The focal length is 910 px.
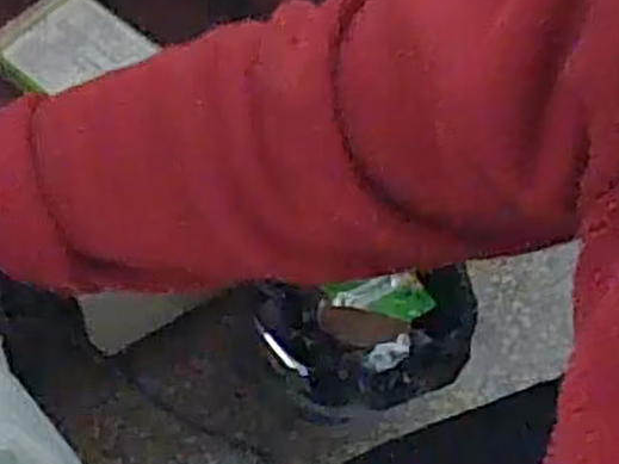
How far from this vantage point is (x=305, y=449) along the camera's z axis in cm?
110.3

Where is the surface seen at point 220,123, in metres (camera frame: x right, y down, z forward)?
(-0.037, -0.044, 0.371)

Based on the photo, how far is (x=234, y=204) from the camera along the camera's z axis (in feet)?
1.235

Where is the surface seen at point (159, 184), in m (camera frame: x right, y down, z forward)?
(-0.065, -0.020, 0.391)

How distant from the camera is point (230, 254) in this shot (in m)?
0.385

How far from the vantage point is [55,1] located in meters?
0.773

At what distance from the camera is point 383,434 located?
1.131 m

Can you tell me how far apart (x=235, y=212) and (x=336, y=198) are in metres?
0.054

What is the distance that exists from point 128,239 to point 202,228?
0.037 meters

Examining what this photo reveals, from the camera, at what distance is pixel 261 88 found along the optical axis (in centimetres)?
35.5

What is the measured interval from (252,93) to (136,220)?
0.082m

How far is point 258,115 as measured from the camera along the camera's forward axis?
0.359 meters

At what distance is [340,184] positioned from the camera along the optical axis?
0.339 m

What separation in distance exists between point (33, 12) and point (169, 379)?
0.507m

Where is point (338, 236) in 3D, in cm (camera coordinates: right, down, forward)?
(1.0, 0.2, 35.1)

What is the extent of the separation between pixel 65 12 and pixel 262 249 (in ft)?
1.525

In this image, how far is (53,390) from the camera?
1.068m
